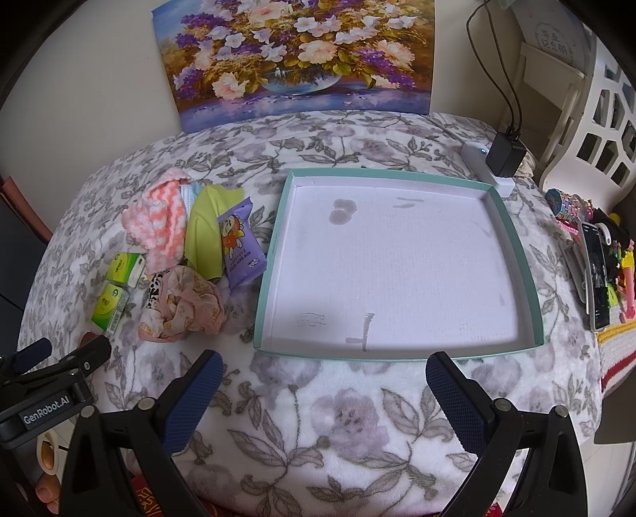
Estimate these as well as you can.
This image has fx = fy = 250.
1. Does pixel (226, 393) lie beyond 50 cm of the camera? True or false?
False
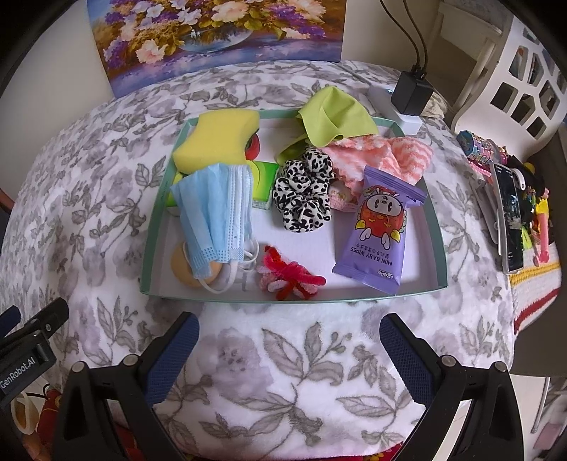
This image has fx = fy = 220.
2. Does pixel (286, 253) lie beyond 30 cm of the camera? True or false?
False
